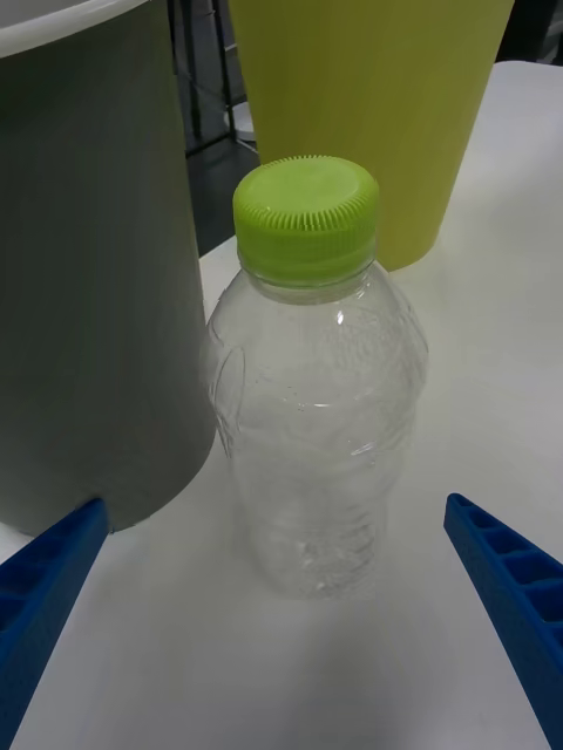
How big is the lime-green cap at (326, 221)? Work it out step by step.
Actual size ≈ 3.0 cm
Opposite edges: (235, 221), (377, 221)
Size in pixels = 377 − 235 = 142 px
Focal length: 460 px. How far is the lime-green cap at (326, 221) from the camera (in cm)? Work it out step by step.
Depth = focal length × actual size / size in pixels = 460 × 3.0 / 142 = 9.7 cm
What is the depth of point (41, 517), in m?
0.233
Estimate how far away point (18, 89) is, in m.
0.102
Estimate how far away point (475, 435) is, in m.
0.291
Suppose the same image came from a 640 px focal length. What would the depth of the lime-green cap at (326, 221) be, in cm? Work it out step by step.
Depth = focal length × actual size / size in pixels = 640 × 3.0 / 142 = 13.5 cm
